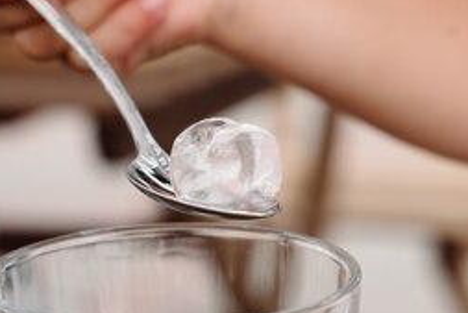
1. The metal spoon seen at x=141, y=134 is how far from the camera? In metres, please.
Looks like 0.468 m.
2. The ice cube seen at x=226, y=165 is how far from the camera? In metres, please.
Looks like 0.422 m.
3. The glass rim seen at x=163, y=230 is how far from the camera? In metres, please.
Looks like 0.411 m.
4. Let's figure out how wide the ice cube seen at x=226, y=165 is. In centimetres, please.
It measures about 2.5 cm.
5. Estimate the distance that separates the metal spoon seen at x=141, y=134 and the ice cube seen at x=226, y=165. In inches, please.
~2.1 in
